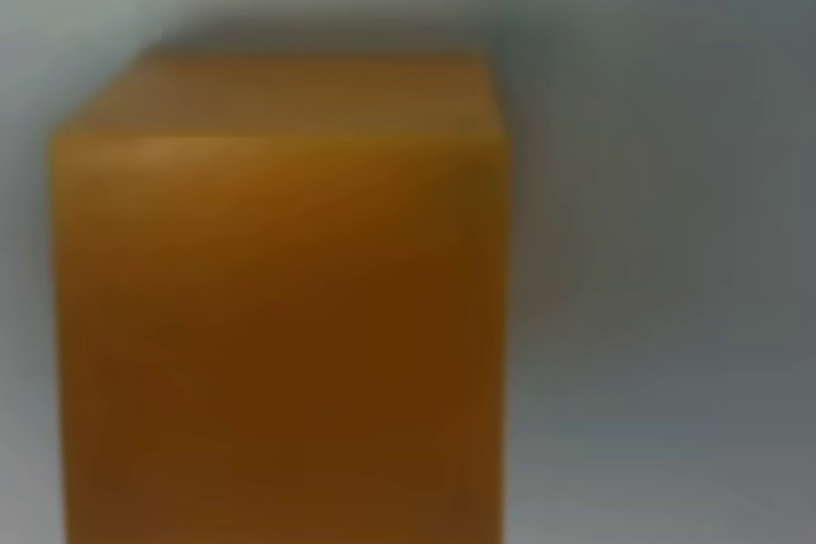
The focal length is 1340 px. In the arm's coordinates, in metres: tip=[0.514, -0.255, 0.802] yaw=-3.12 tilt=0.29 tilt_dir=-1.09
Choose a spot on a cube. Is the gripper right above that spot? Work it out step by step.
Cube: at (284, 304)
Spot straight below the gripper: (335, 438)
Offset right in the image ≈ -0.005 m
Offset up in the image ≈ 0.013 m
Image right, in the arm's axes = (cos(yaw), sin(yaw)) = (cos(-3.12), sin(-3.12)) = (-1.000, -0.022)
Image up, in the arm's axes = (-sin(yaw), cos(yaw)) = (0.022, -1.000)
Move = offset right × image right + offset up × image up = -0.005 × (-1.000, -0.022) + 0.013 × (0.022, -1.000) = (0.005, -0.013) m
Target = tip + move = (0.514, -0.255) + (0.005, -0.013) = (0.519, -0.268) m
Distance to move = √(0.005² + (-0.013)²) = 0.014 m
Lined up (within 0.02 m)? 0.014 < 0.02, so yes
